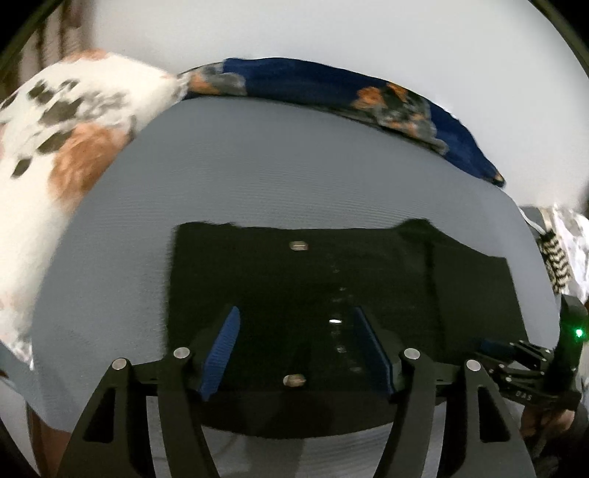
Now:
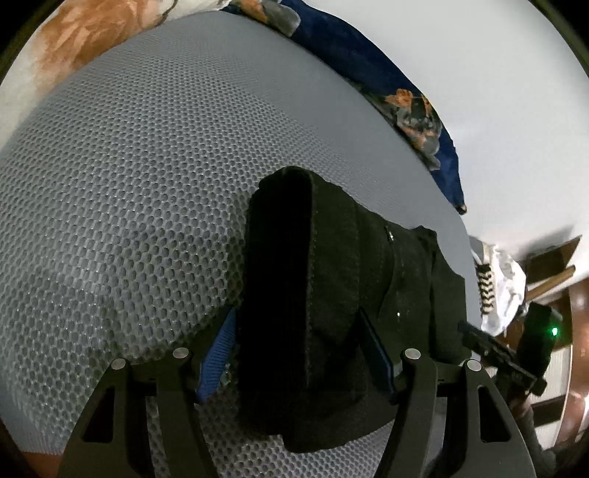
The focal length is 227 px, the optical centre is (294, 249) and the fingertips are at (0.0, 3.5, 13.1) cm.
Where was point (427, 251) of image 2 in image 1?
[415, 244]
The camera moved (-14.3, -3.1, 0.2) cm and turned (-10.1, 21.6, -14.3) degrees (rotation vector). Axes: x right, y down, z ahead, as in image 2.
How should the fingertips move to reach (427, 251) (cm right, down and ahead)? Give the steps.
Match in image 1: (415, 244)
Lens distortion: too large to triangulate
Estimated depth ~ 28.2 cm
Right of the camera ~ 19.0 cm
Down from the camera ~ 0.4 cm
Offset = (right, down, depth) - fingertips = (19.0, 0.4, 28.2) - (0.0, 3.5, 13.1) = (19.0, -3.1, 15.1) cm
Would closing now pinch that exact spot? no
